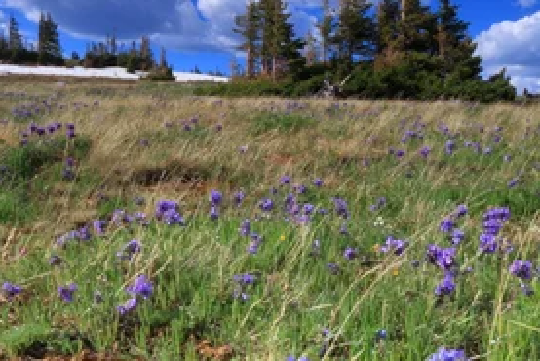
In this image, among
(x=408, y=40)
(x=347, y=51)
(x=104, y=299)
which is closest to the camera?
(x=104, y=299)

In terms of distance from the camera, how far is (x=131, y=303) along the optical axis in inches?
129

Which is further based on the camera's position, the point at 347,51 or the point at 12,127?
the point at 347,51

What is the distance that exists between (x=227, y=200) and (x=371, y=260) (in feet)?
8.88

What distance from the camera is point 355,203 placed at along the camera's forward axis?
601 centimetres

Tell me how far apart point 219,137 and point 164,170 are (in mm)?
1734

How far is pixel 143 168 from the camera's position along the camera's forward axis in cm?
794

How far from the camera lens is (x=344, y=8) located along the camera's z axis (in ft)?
163

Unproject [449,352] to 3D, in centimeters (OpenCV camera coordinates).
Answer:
(72, 69, 245)

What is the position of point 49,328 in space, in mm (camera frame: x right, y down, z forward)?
(-1088, 744, 3226)

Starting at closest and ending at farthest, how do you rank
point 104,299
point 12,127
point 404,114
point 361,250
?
1. point 104,299
2. point 361,250
3. point 12,127
4. point 404,114

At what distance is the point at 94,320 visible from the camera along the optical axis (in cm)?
326

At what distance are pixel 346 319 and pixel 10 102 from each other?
14.8 meters

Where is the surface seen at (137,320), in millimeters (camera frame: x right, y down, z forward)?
(-694, 747, 3383)

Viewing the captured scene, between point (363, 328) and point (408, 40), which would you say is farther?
point (408, 40)

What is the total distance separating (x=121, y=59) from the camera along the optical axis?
80937mm

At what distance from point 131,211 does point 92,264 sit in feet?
7.36

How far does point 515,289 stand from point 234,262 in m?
1.69

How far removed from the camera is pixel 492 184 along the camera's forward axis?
667cm

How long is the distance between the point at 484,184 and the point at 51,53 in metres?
82.6

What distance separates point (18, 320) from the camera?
134 inches

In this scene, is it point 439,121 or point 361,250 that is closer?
point 361,250

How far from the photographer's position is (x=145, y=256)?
154 inches
